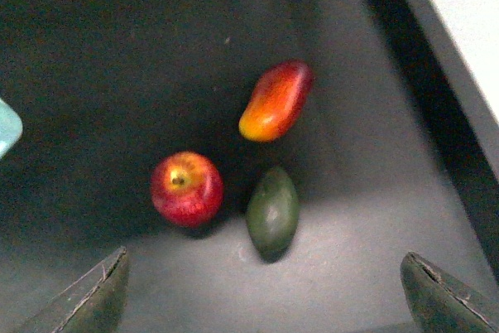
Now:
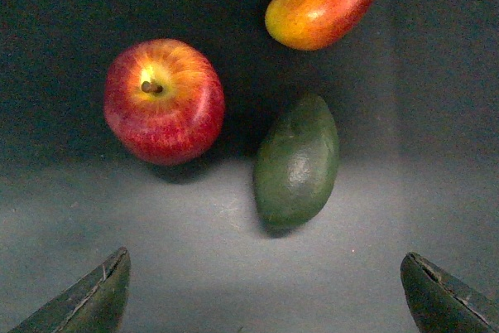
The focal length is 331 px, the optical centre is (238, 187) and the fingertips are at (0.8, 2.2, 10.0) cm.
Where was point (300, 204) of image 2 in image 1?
[276, 233]
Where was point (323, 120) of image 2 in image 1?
[282, 180]
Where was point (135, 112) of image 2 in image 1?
[170, 196]
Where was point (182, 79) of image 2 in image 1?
[194, 173]
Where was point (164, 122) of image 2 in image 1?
[187, 199]
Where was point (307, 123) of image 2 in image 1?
[272, 184]
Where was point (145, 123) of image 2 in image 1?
[176, 202]
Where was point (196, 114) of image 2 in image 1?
[205, 191]
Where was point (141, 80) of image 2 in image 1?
[171, 178]
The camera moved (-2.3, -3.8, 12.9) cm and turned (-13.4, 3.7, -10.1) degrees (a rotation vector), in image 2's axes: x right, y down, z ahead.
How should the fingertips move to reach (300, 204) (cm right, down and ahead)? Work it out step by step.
Match in image 1: (276, 233)
Lens distortion: small
Corrected for the turn = (276, 233) rotated by (13.4, -3.7, 10.1) degrees = (253, 160)
Disparity in x = 253 - 300 = -47 px
Pixels from centre = 253 - 238 = 15 px
Depth = (focal length * move right - pixels from centre * move ahead) / disparity = (331 * (-2.3) - 15 * 12.9) / (-47) = (-761.3 - 193.5) / (-47) = -954.8 / (-47) = 20.3 cm
Right of the camera = (x - centre x) * depth / focal length = (300 - 238) * 20.3 / 331 = 3.8 cm
Down from the camera = (y - centre y) * depth / focal length = (204 - 187) * 20.3 / 331 = 1.0 cm
Offset = (right, down, depth) - fingertips = (3.8, 1.0, 20.3) - (0.8, 2.2, 10.0) = (3.0, -1.2, 10.3) cm
If I closed now, would that point be between the fingertips? no
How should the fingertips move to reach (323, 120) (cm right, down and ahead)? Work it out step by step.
Match in image 1: (282, 180)
Lens distortion: small
Corrected for the turn = (282, 180) rotated by (13.4, -3.7, 10.1) degrees = (269, 108)
Disparity in x = 269 - 323 = -54 px
Pixels from centre = 269 - 238 = 31 px
Depth = (focal length * move right - pixels from centre * move ahead) / disparity = (331 * (-2.3) - 31 * 12.9) / (-54) = (-761.3 - 399.9) / (-54) = -1161.2 / (-54) = 21.5 cm
Right of the camera = (x - centre x) * depth / focal length = (323 - 238) * 21.5 / 331 = 5.5 cm
Down from the camera = (y - centre y) * depth / focal length = (120 - 187) * 21.5 / 331 = -4.4 cm
Offset = (right, down, depth) - fingertips = (5.5, -4.4, 21.5) - (0.8, 2.2, 10.0) = (4.7, -6.6, 11.5) cm
If I closed now, would that point be between the fingertips? no
